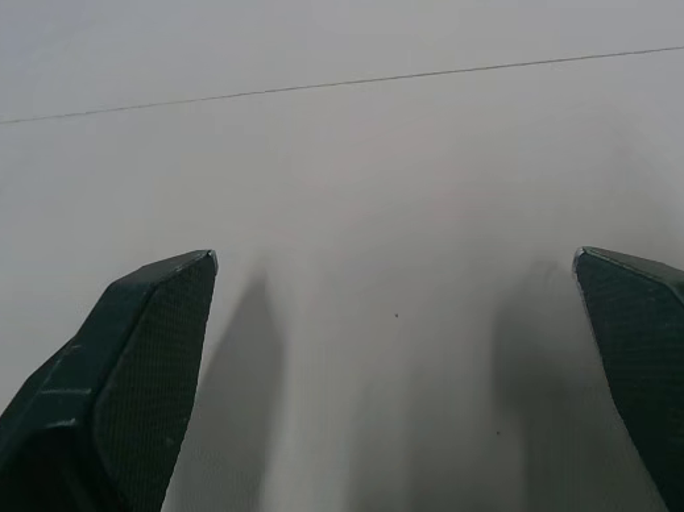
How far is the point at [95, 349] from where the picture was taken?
The depth is 6 centimetres.
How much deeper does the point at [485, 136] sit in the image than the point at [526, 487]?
It's 6 centimetres deeper.
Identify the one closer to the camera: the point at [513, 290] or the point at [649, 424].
The closer one is the point at [649, 424].
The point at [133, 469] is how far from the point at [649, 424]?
Roughly 7 centimetres in a straight line.
